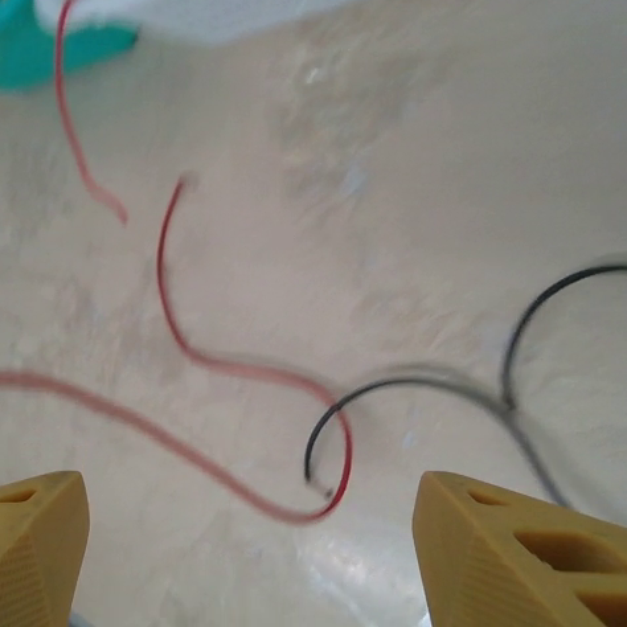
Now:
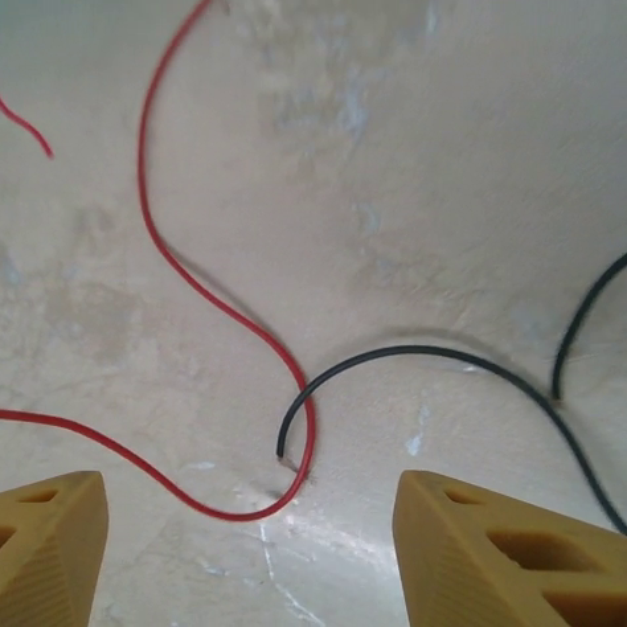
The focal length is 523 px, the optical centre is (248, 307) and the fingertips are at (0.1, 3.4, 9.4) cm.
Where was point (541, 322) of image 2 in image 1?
[498, 334]
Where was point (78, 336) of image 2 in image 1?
[146, 363]
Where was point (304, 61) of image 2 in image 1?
[316, 142]
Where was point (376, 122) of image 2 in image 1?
[371, 186]
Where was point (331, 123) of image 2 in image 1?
[337, 188]
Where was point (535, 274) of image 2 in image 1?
[491, 298]
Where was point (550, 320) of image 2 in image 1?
[505, 332]
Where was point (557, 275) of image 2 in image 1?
[508, 298]
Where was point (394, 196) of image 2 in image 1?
[386, 242]
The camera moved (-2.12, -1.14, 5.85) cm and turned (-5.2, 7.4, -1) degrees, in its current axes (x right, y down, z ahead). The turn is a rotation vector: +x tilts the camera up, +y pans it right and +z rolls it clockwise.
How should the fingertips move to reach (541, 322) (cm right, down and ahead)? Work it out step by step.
In image 1: (498, 334)
Lens distortion: small
Without the rotation = (498, 334) rotated by (5.2, -7.4, 1) degrees = (419, 290)
Parallax in x = 419 - 541 = -122 px
Pixels from centre = 419 - 248 = 171 px
Depth = (focal length * move right - pixels from centre * move ahead) / parallax = (523 * (-2.12) - 171 * 5.85) / (-122) = (-1108.76 - 1000.35) / (-122) = -2109.11 / (-122) = 17.3 cm
Right of the camera = (x - centre x) * depth / focal length = (541 - 248) * 17.3 / 523 = 9.7 cm
Down from the camera = (y - centre y) * depth / focal length = (322 - 307) * 17.3 / 523 = 0.5 cm
Offset = (right, down, depth) - fingertips = (9.7, 0.5, 17.3) - (0.1, 3.4, 9.4) = (9.6, -2.9, 7.9) cm
Between the fingers? no
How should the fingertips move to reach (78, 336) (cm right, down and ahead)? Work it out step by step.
In image 1: (146, 363)
Lens distortion: small
Without the rotation = (146, 363) rotated by (5.2, -7.4, 1) degrees = (74, 314)
Parallax in y = 314 - 336 = -22 px
Pixels from centre = 314 - 307 = 7 px
Depth = (focal length * move down - pixels from centre * move ahead) / parallax = (523 * (-1.14) - 7 * 5.85) / (-22) = (-596.22 - 40.95) / (-22) = -637.17 / (-22) = 29.0 cm
Right of the camera = (x - centre x) * depth / focal length = (78 - 248) * 29.0 / 523 = -9.4 cm
Down from the camera = (y - centre y) * depth / focal length = (336 - 307) * 29.0 / 523 = 1.6 cm
Offset = (right, down, depth) - fingertips = (-9.4, 1.6, 29.0) - (0.1, 3.4, 9.4) = (-9.5, -1.8, 19.6) cm
Between the fingers? no
